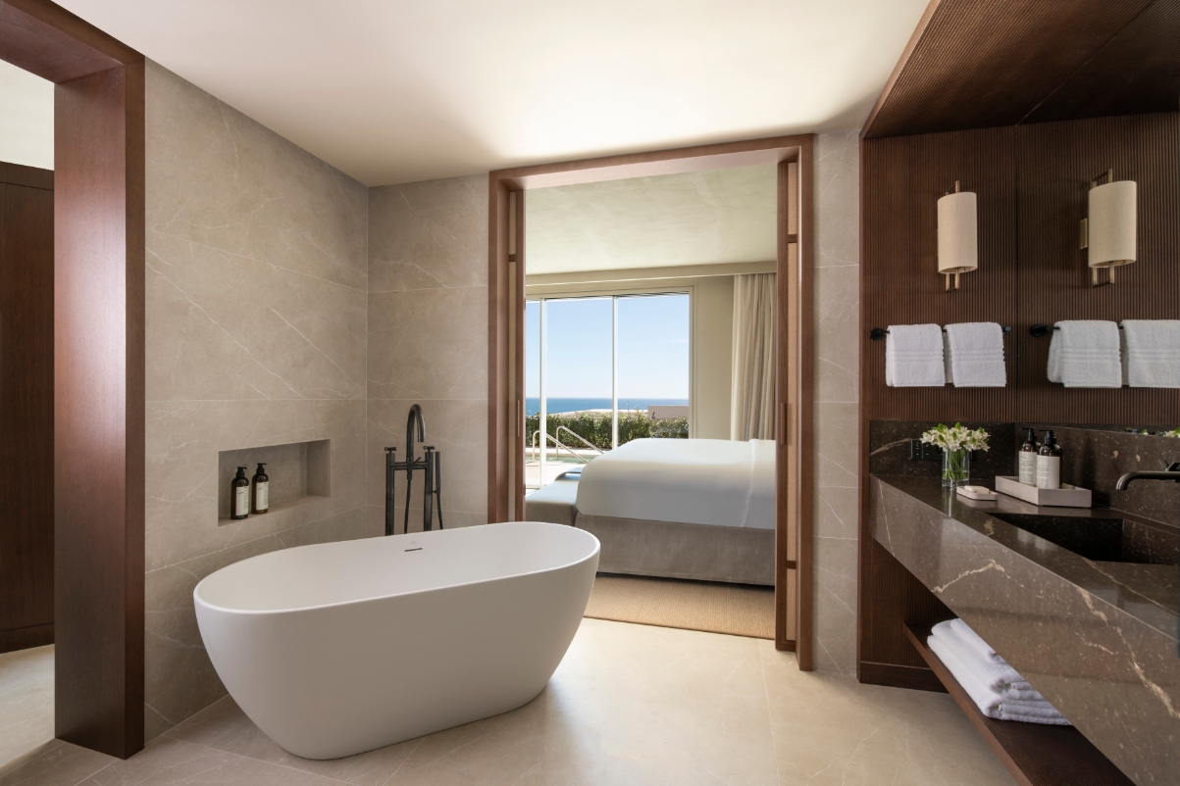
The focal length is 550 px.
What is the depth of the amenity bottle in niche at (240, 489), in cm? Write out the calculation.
Endpoints: (240, 466), (240, 519)
True size ≈ 21.9 cm
Apparent size = 519 - 466 = 53 px
Depth = focal length * true size / apparent size = 550 * 21.9 / 53 = 227.3 cm
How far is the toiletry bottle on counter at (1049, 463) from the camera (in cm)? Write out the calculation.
Endpoints: (1049, 429), (1047, 488)
True size ≈ 17.4 cm
Apparent size = sqrt((1049 - 1047)^2 + (488 - 429)^2) = 59 px
Depth = focal length * true size / apparent size = 550 * 17.4 / 59 = 162.2 cm
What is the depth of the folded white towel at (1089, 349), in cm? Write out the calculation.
Endpoints: (1048, 354), (1120, 354)
True size ≈ 21.5 cm
Apparent size = 1120 - 1048 = 72 px
Depth = focal length * true size / apparent size = 550 * 21.5 / 72 = 164.2 cm
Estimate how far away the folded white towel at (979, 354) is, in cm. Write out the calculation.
Endpoints: (975, 322), (975, 386)
True size ≈ 23.7 cm
Apparent size = 386 - 322 = 64 px
Depth = focal length * true size / apparent size = 550 * 23.7 / 64 = 203.7 cm
